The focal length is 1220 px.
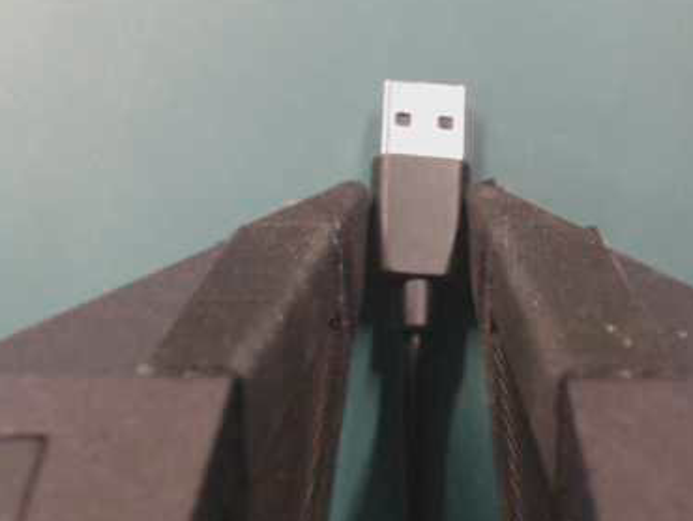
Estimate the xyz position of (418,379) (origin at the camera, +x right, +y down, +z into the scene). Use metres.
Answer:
(0.009, 0.016, 0.159)

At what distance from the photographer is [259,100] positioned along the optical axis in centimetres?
16.0

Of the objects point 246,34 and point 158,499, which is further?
point 246,34

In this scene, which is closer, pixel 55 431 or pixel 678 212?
pixel 55 431

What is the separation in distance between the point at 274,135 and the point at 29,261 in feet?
0.11

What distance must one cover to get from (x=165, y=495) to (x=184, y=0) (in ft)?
0.32

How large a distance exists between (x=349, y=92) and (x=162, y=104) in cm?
2.4

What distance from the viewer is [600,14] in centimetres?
16.1

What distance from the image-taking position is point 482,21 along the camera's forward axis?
16.1cm

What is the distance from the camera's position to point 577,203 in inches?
6.07

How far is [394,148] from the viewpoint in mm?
166

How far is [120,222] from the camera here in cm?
15.5

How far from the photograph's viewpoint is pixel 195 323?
100 mm

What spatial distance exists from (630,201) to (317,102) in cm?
4.3

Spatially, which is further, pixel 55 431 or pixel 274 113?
pixel 274 113

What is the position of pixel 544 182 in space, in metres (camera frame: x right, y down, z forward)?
(0.025, -0.010, 0.155)

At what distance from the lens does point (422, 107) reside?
16.7cm

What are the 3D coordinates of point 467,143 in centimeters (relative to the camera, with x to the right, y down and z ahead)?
(1.6, -1.5, 15.7)

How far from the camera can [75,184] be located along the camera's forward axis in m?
0.15

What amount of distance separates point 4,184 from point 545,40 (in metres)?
0.07
